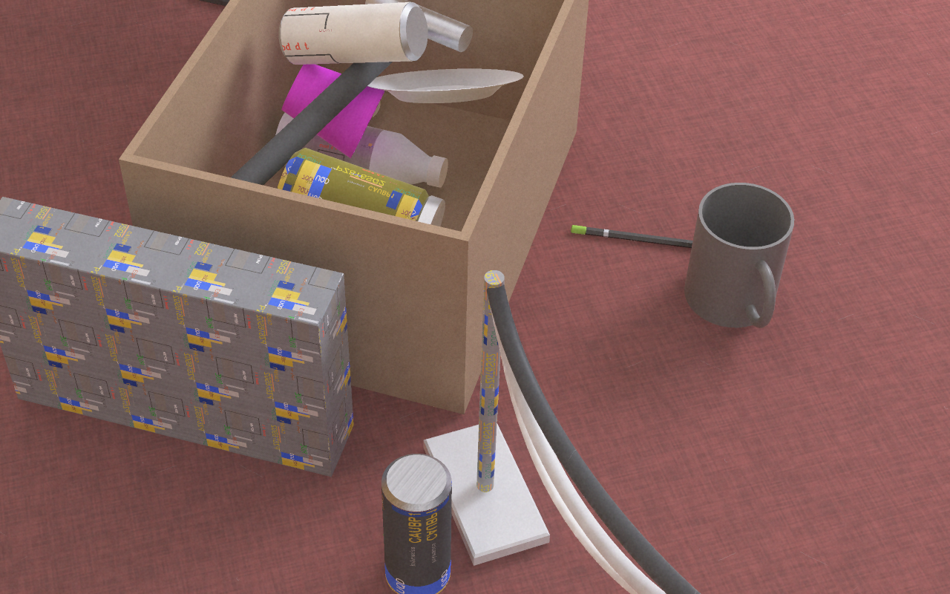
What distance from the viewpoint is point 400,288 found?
122.9cm

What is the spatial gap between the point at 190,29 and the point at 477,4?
0.38m

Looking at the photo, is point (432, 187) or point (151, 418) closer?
point (151, 418)

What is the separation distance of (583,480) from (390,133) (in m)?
0.61

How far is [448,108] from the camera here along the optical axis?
5.254 ft

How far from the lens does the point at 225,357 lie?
1.19 meters

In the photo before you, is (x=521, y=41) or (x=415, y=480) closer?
(x=415, y=480)

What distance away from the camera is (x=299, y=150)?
1346mm

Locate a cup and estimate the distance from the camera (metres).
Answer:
[346,120], 1.410 metres

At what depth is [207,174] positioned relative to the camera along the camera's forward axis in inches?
47.57

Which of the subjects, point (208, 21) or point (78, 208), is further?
point (208, 21)

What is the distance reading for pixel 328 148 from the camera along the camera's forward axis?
4.866 feet

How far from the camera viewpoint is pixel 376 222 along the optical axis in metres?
1.18

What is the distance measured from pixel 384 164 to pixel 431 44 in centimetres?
15.8

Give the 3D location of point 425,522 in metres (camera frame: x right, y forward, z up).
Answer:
(-0.037, 1.112, -0.168)

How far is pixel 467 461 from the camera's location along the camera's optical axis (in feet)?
4.18

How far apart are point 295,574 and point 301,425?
12.2 cm

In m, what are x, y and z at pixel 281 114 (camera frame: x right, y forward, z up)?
(-0.201, 1.547, 0.189)

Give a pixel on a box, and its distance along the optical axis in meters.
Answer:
(175,335), 1.192 meters
